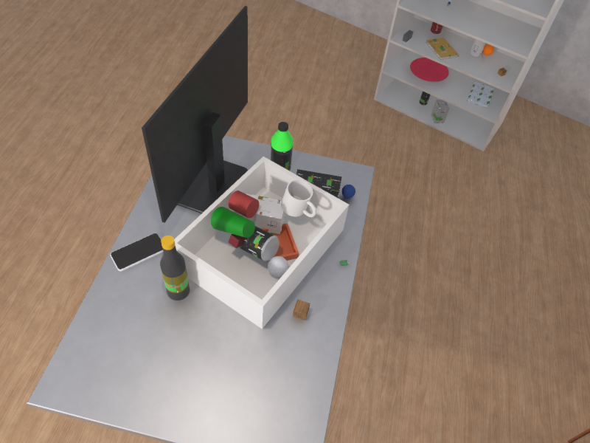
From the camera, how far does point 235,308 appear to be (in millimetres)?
1364

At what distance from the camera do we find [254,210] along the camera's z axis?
1.440 m

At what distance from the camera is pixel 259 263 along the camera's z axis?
1.464 meters

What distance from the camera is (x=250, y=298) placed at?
49.80 inches

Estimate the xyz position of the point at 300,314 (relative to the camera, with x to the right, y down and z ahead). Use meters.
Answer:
(0.014, 0.241, 1.353)

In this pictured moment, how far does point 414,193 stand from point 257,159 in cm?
142.5

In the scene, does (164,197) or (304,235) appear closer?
(164,197)

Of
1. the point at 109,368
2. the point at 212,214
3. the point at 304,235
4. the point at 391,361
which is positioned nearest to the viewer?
the point at 109,368

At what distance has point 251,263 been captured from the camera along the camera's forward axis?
146.2cm

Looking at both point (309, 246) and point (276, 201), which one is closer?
point (309, 246)

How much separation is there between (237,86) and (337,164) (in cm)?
41.4

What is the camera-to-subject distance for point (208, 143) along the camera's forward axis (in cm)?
143.9

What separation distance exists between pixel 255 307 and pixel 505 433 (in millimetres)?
1437

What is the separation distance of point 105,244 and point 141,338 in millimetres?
1374

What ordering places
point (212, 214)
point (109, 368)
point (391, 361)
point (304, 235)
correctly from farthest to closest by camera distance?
point (391, 361)
point (304, 235)
point (212, 214)
point (109, 368)

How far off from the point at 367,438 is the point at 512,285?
3.520 feet

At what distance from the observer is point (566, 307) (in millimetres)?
2517

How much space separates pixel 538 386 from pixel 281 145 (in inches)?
63.25

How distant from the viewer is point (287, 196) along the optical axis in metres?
1.431

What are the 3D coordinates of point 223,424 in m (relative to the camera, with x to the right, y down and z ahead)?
(-0.164, 0.463, 1.196)

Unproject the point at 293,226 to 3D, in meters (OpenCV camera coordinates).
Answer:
(-0.003, 0.014, 1.551)

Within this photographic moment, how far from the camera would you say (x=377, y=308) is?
96.12 inches
